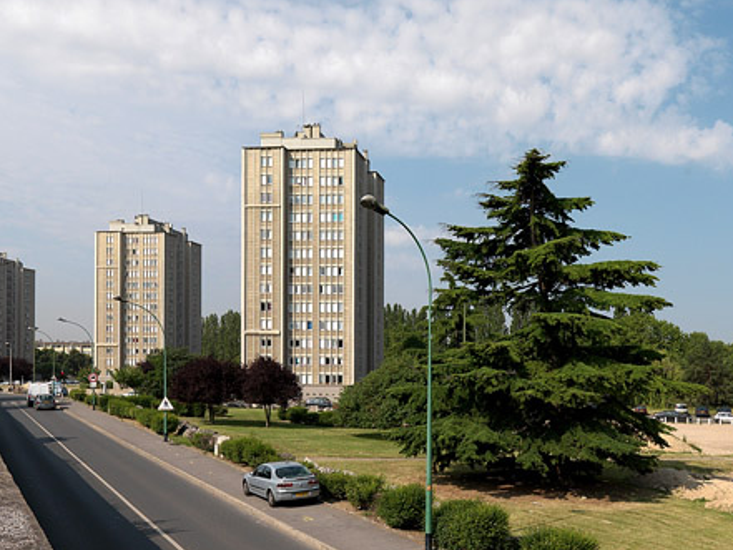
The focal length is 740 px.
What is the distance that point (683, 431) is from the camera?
68.2 m

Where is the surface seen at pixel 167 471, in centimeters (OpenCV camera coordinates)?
(-865, 870, 3409)

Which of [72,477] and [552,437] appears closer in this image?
[552,437]

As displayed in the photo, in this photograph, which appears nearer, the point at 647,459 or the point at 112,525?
the point at 112,525

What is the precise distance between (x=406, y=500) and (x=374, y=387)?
39241mm

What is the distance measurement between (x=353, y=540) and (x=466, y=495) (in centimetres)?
869

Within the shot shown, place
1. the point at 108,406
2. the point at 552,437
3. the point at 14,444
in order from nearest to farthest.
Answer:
the point at 552,437, the point at 14,444, the point at 108,406

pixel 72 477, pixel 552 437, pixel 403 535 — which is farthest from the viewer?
pixel 72 477

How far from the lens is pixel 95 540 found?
20.7 m

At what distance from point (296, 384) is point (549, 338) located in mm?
44174

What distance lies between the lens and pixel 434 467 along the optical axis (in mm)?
31392

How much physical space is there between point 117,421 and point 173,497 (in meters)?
34.1

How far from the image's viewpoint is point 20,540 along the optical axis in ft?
52.1

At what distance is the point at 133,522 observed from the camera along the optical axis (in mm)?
23086

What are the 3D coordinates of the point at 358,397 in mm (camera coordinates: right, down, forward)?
(-541, 10295, 62257)

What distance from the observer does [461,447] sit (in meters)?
26.3

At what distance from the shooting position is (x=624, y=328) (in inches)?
1056

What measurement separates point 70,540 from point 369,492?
27.2 ft

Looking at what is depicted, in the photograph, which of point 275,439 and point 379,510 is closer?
point 379,510

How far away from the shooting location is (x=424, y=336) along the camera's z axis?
29198 mm

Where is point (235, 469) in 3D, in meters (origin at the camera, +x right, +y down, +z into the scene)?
(-5.72, 8.68, 33.90)

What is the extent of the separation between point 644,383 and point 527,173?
30.7 ft

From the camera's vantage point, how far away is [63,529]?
72.3 feet
